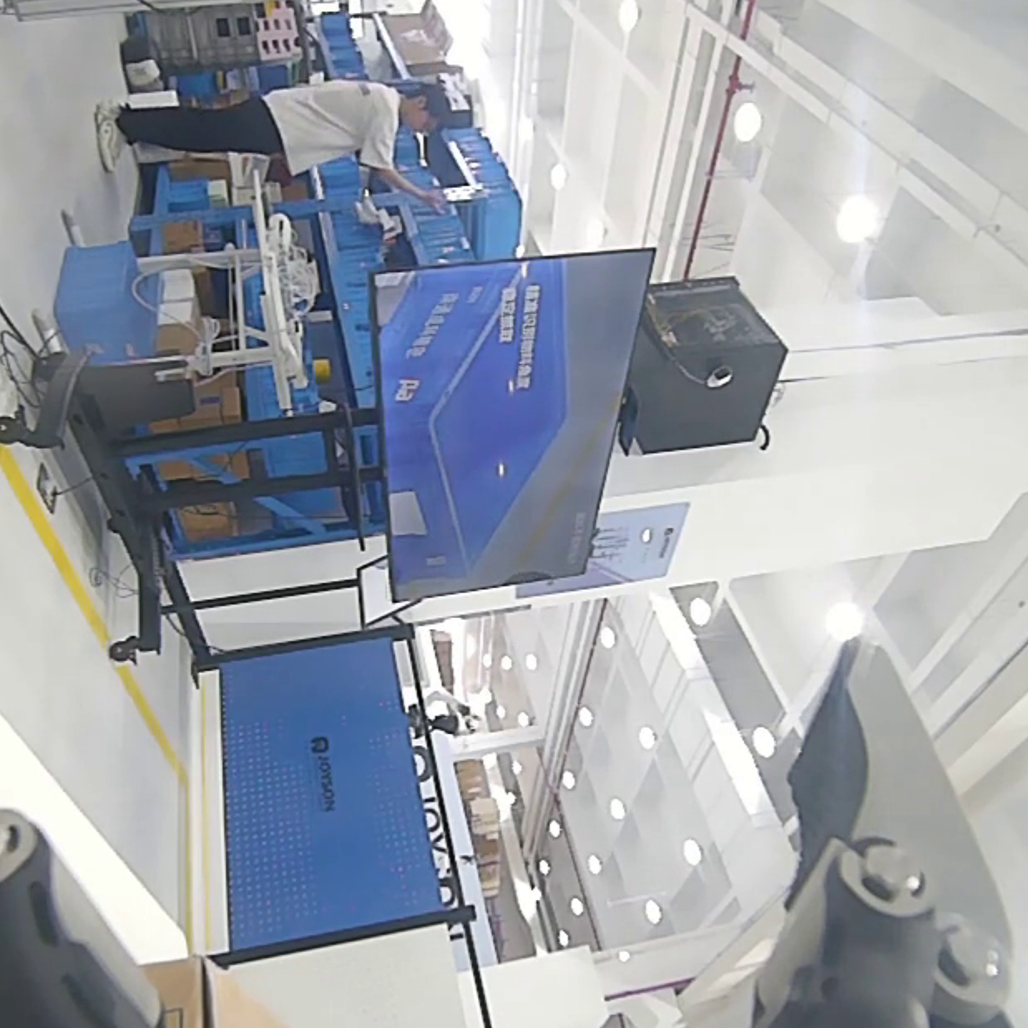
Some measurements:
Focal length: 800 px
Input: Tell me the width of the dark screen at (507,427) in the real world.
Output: about 78.7 centimetres
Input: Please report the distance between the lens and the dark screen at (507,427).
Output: about 257.3 centimetres
